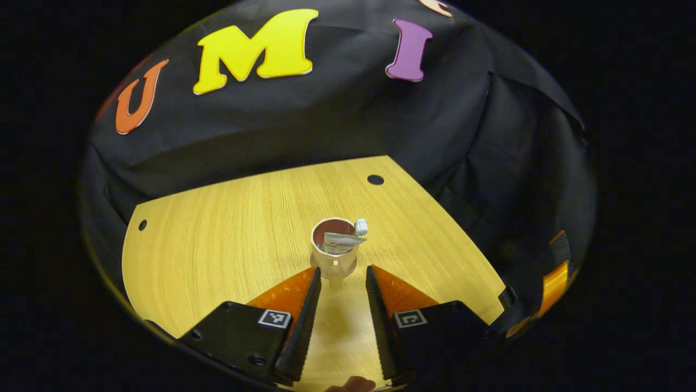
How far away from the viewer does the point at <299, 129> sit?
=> 0.405 meters
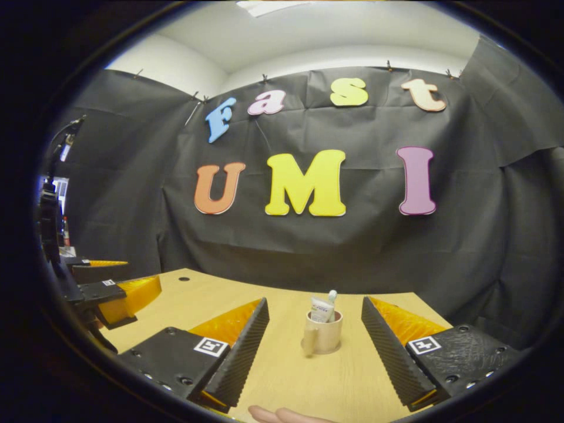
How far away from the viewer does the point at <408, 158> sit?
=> 0.560 meters
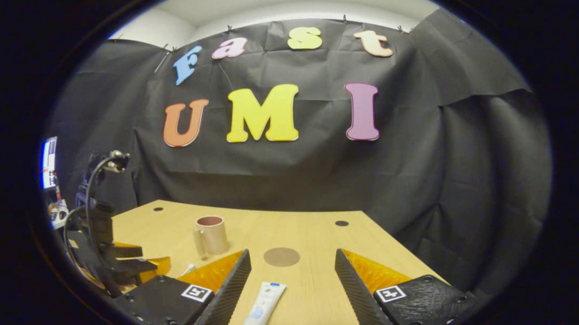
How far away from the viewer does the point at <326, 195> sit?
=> 0.746 meters
